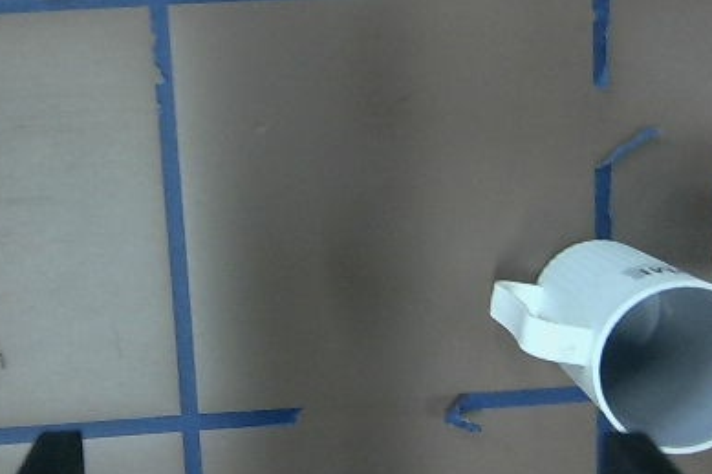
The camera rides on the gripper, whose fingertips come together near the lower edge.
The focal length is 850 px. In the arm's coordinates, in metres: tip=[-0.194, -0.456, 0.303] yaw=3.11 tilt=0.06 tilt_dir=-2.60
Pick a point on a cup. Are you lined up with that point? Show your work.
Cup: pixel (661, 346)
Going straight down, the gripper lands at: (268, 207)
Gap right in the picture ≈ 0.214 m
Gap up in the picture ≈ -0.079 m
Picture right, in the arm's axes = (cos(yaw), sin(yaw)) = (cos(3.11), sin(3.11)) = (-1.000, 0.032)
Picture up, in the arm's axes = (-sin(yaw), cos(yaw)) = (-0.032, -1.000)
Move = gap right × picture right + gap up × picture up = 0.214 × (-1.000, 0.032) + (-0.079) × (-0.032, -1.000) = (-0.211, 0.086) m
Target = tip + move = (-0.194, -0.456) + (-0.211, 0.086) = (-0.405, -0.370) m
Distance to move = √((-0.211)² + 0.086²) = 0.228 m
Lined up (within 0.02 m)? 0.228 ≥ 0.02, so no
